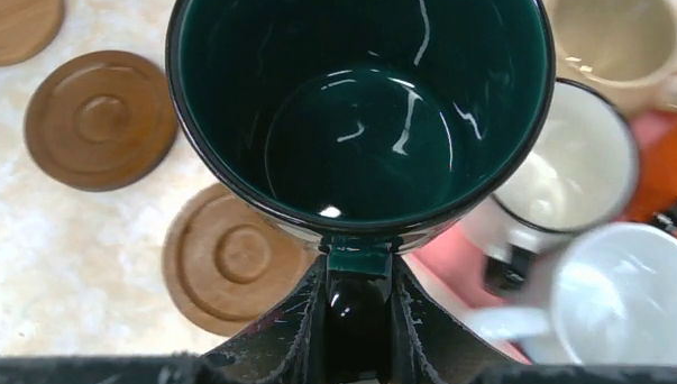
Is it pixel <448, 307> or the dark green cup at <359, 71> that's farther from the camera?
I'd go with pixel <448, 307>.
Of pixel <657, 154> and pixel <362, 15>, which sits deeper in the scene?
Looks like pixel <657, 154>.
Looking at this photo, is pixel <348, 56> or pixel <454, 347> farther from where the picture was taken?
Pixel <348, 56> is deeper.
